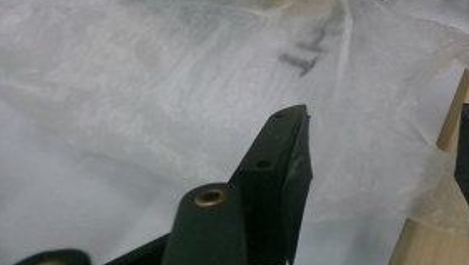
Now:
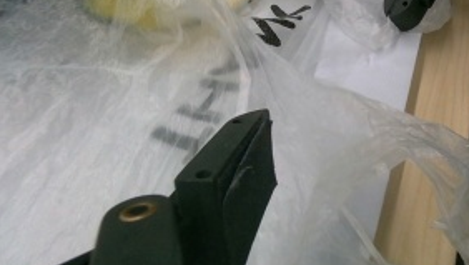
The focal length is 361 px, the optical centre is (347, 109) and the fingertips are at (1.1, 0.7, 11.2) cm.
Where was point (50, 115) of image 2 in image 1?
[218, 35]
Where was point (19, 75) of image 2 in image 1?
[200, 8]
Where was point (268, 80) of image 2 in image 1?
[367, 19]
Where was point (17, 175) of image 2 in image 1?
[199, 69]
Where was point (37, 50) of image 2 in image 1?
out of view
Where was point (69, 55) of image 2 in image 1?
out of view
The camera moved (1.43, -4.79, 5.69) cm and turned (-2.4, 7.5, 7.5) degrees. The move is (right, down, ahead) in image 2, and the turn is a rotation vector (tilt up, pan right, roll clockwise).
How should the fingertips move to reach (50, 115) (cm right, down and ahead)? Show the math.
In image 1: (218, 35)
Lens distortion: small
Corrected for the turn = (218, 35) rotated by (2.4, -7.5, -7.5) degrees = (150, 36)
Parallax in x = 150 - 50 = 100 px
Pixels from centre = 150 - 347 = -197 px
Depth = (focal length * move right - pixels from centre * move ahead) / parallax = (361 * 1.43 - (-197) * 5.69) / 100 = (516.23 - (-1120.93)) / 100 = 1637.16 / 100 = 16.4 cm
Right of the camera = (x - centre x) * depth / focal length = (50 - 347) * 16.4 / 361 = -13.5 cm
Down from the camera = (y - centre y) * depth / focal length = (115 - 109) * 16.4 / 361 = 0.3 cm
Offset = (right, down, depth) - fingertips = (-13.5, 0.3, 16.4) - (1.1, 0.7, 11.2) = (-14.6, -0.4, 5.2) cm
Between the fingers? no
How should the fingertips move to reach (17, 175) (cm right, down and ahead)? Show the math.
In image 1: (199, 69)
Lens distortion: small
Corrected for the turn = (199, 69) rotated by (2.4, -7.5, -7.5) degrees = (134, 75)
Parallax in x = 134 - 17 = 117 px
Pixels from centre = 134 - 347 = -213 px
Depth = (focal length * move right - pixels from centre * move ahead) / parallax = (361 * 1.43 - (-213) * 5.69) / 117 = (516.23 - (-1211.97)) / 117 = 1728.2 / 117 = 14.8 cm
Right of the camera ~ -13.7 cm
Down from the camera ~ 2.8 cm
Offset = (right, down, depth) - fingertips = (-13.7, 2.8, 14.8) - (1.1, 0.7, 11.2) = (-14.8, 2.1, 3.6) cm
Between the fingers? no
